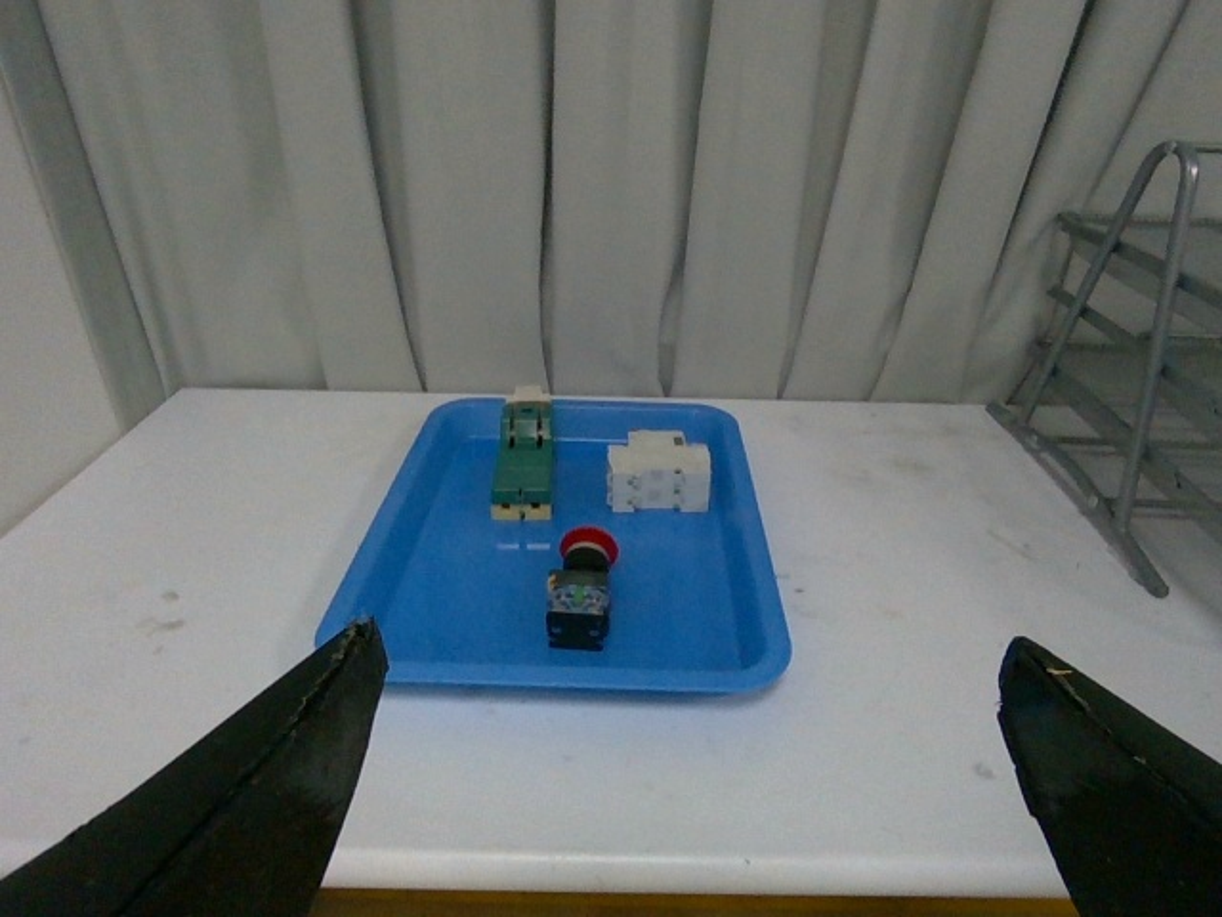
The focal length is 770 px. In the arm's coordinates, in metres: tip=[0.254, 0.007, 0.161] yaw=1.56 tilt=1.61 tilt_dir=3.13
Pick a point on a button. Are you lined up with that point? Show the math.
Button: at (579, 593)
Where the gripper would land if lowered straight down: below the picture
Error right in the picture ≈ -0.021 m
Error up in the picture ≈ 0.294 m
Picture right, in the arm's axes = (cos(yaw), sin(yaw)) = (cos(1.56), sin(1.56)) = (0.011, 1.000)
Picture up, in the arm's axes = (-sin(yaw), cos(yaw)) = (-1.000, 0.011)
Move = error right · picture right + error up · picture up = -0.021 · (0.011, 1.000) + 0.294 · (-1.000, 0.011) = (-0.294, -0.018) m
Target = tip + move = (0.254, 0.007) + (-0.294, -0.018) = (-0.040, -0.011) m
Distance to move = √((-0.294)² + (-0.018)²) = 0.295 m
Lined up (within 0.02 m)? 0.295 ≥ 0.02, so no
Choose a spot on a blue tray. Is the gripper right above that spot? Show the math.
Blue tray: at (438, 631)
Where the gripper would land if lowered straight down: below the picture
Error right in the picture ≈ -0.108 m
Error up in the picture ≈ 0.294 m
Picture right, in the arm's axes = (cos(yaw), sin(yaw)) = (cos(1.56), sin(1.56)) = (0.011, 1.000)
Picture up, in the arm's axes = (-sin(yaw), cos(yaw)) = (-1.000, 0.011)
Move = error right · picture right + error up · picture up = -0.108 · (0.011, 1.000) + 0.294 · (-1.000, 0.011) = (-0.295, -0.105) m
Target = tip + move = (0.254, 0.007) + (-0.295, -0.105) = (-0.041, -0.098) m
Distance to move = √((-0.295)² + (-0.105)²) = 0.313 m
Lined up (within 0.02 m)? 0.313 ≥ 0.02, so no
